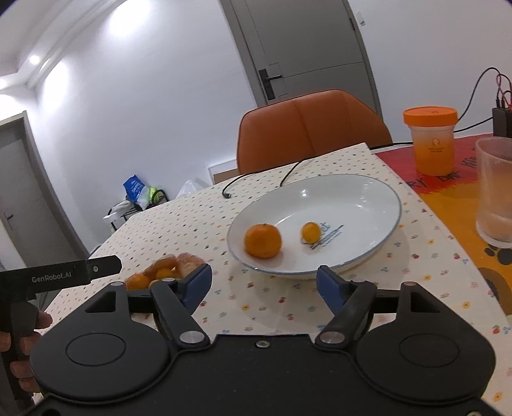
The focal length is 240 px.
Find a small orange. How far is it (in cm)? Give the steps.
Position in the image: (262, 240)
Opposite edges: (244, 241), (281, 241)
Apparent span = 281 - 244 = 37 px
True span ≈ 4.1 cm
Depth = focal length · true span / apparent span = 240 · 4.1 / 37 = 26.6 cm
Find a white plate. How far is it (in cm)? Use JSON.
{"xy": [356, 210], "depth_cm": 29.5}
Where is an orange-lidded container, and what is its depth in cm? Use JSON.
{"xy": [431, 124], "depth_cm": 27.5}
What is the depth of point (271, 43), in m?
1.367
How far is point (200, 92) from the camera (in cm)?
157.7
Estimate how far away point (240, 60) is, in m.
1.453
